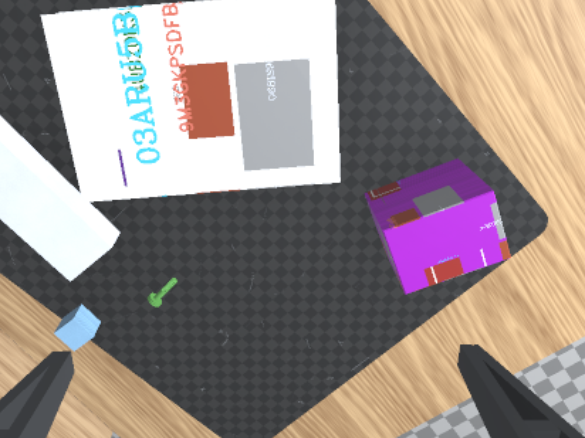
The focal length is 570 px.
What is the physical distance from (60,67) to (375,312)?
0.967ft

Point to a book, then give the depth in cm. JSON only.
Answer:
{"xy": [199, 95], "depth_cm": 35.4}

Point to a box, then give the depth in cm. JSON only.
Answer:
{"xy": [438, 224], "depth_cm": 35.7}

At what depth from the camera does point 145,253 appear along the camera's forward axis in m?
0.431

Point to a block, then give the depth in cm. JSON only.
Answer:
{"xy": [30, 196], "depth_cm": 38.0}

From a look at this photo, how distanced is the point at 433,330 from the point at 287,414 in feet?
0.486

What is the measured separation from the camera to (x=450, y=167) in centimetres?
40.3

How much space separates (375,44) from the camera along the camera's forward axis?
38.0 centimetres

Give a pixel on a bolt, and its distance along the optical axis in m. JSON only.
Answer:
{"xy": [156, 296], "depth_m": 0.437}

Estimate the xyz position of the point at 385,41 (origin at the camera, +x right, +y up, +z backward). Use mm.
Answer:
(62, 118, -380)

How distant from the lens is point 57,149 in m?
0.396

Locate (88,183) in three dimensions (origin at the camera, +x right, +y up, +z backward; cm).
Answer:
(-13.6, 2.4, -37.2)

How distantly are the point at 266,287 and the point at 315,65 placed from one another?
18.1cm

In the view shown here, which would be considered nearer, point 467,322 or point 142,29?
point 142,29

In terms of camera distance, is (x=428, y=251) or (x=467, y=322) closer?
(x=428, y=251)

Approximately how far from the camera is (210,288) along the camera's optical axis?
44.5cm

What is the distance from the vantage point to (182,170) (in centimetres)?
37.2

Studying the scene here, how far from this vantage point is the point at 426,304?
461 millimetres

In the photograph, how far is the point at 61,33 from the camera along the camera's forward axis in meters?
0.335

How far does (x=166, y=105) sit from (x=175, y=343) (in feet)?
0.680
